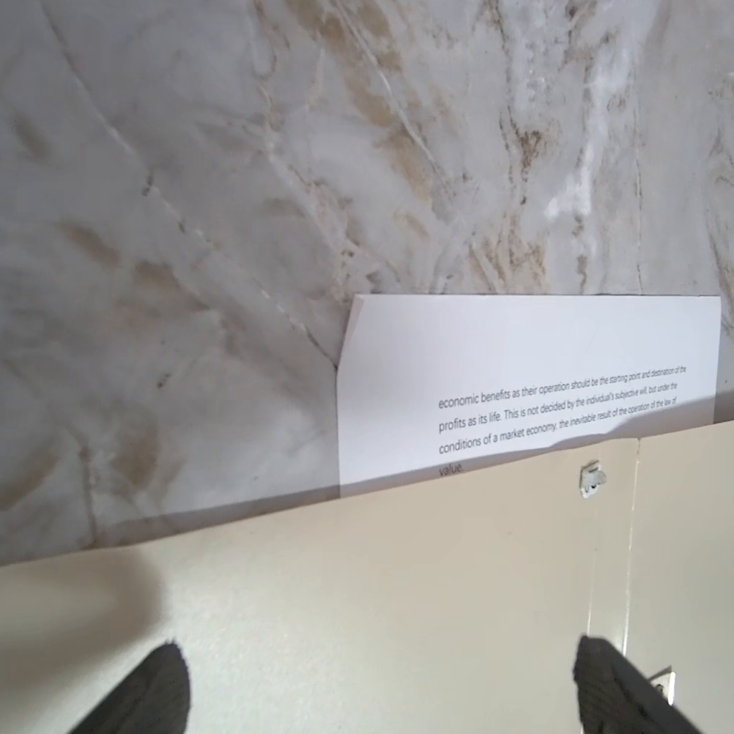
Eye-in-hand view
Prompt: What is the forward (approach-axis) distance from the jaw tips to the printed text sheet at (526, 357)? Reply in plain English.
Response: Along the gripper's pointing direction, the printed text sheet at (526, 357) lies ahead of the fingertips by 90 mm.

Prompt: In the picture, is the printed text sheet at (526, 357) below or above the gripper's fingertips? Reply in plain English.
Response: In the picture, the printed text sheet at (526, 357) is above the gripper's fingertips.

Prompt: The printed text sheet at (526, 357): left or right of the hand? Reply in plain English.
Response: To reach the printed text sheet at (526, 357), the hand has to go right.

